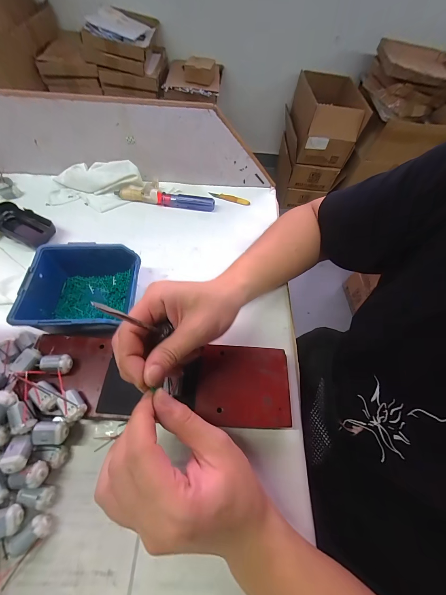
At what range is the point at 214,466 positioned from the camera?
0.18 m

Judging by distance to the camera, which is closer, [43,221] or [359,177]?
[43,221]

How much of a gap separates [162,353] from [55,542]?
200mm

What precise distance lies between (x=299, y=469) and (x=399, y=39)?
2.17 metres

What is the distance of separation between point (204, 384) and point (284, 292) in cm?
17.8

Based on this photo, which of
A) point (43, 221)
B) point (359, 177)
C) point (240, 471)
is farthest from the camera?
point (359, 177)

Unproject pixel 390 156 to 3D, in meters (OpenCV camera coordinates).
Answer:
(0.923, -0.780, 1.337)

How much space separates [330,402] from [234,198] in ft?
1.24

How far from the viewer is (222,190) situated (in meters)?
0.47

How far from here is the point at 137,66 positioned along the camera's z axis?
1042 mm

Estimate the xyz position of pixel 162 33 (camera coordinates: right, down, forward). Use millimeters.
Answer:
(-311, -1366, 1235)

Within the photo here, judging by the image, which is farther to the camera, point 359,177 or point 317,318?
point 359,177

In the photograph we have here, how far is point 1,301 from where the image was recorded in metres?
0.33

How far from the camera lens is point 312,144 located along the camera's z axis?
4.255ft

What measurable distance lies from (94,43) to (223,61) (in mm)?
766

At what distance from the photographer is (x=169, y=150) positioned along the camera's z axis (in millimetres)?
431

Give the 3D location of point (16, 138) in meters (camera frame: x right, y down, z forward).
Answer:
(-0.355, -0.273, 0.415)

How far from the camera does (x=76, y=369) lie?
0.28 metres

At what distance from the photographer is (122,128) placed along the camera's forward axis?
0.40m

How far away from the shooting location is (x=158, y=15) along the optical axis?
1.12 m

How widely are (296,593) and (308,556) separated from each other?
0.074 feet

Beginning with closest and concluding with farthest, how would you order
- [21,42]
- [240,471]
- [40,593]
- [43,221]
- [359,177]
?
[240,471] → [40,593] → [43,221] → [21,42] → [359,177]

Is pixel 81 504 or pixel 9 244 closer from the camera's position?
pixel 81 504
